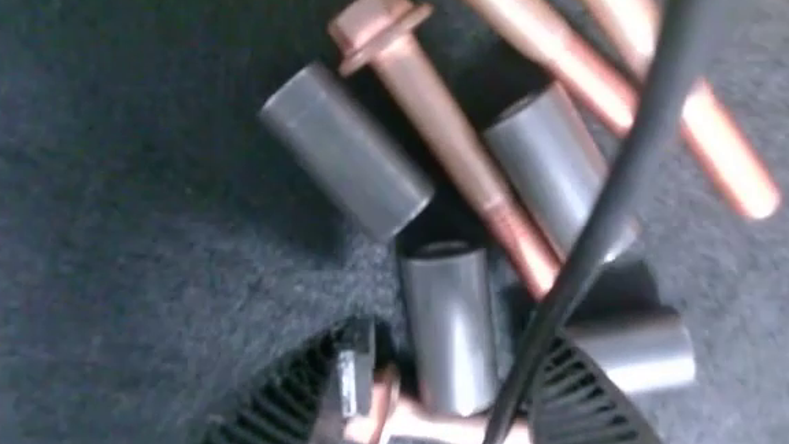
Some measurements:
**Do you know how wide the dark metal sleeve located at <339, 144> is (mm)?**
16 millimetres

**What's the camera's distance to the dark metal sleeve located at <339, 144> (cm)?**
11.6 centimetres

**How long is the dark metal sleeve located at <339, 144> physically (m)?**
0.034 metres

